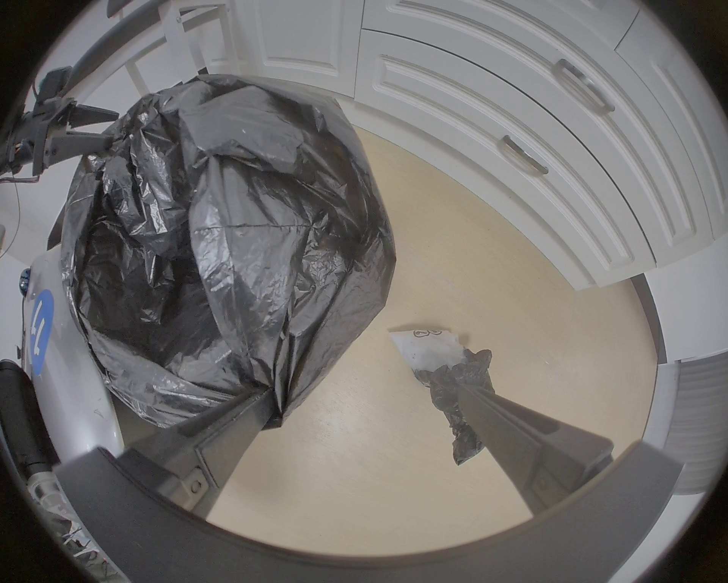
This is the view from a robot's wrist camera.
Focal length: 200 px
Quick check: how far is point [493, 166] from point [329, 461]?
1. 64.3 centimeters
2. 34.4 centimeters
1.

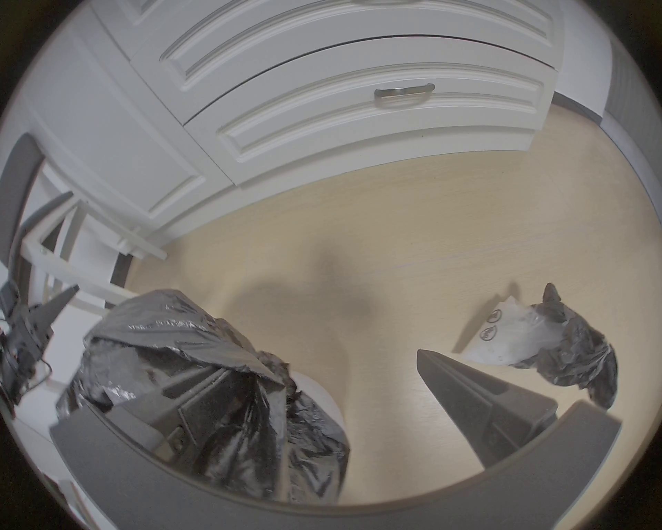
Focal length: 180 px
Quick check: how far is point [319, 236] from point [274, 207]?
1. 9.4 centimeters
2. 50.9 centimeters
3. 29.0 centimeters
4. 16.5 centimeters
4.

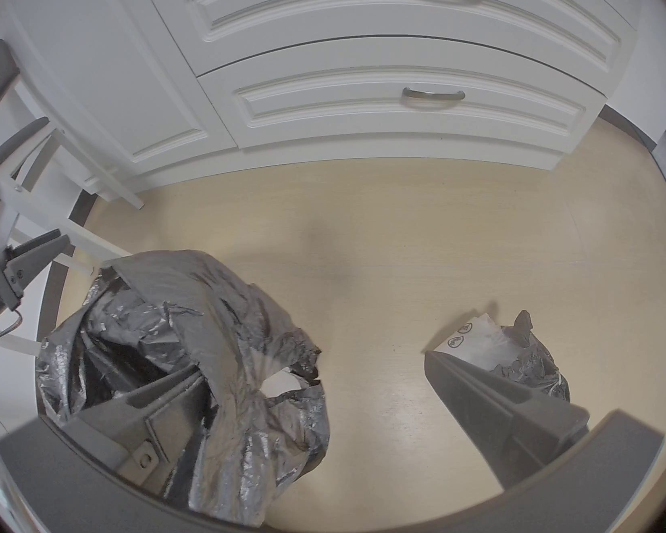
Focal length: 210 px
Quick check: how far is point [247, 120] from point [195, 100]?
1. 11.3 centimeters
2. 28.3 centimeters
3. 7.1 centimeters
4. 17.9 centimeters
1.

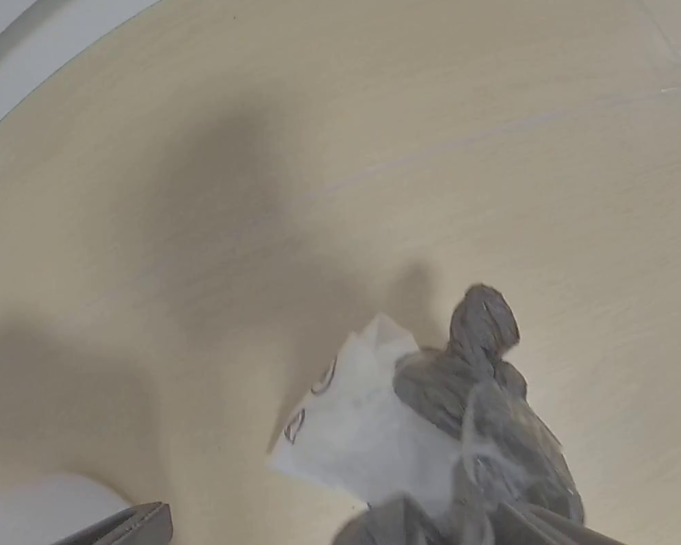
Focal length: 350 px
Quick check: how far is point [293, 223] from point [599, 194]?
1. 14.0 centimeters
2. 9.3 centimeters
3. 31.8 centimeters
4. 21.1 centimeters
4.

